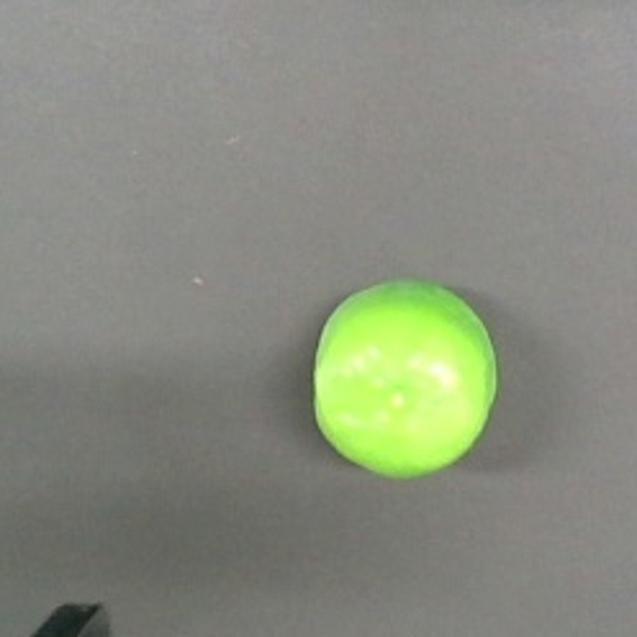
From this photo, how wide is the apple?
7.3 centimeters

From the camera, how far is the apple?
38.2 centimeters

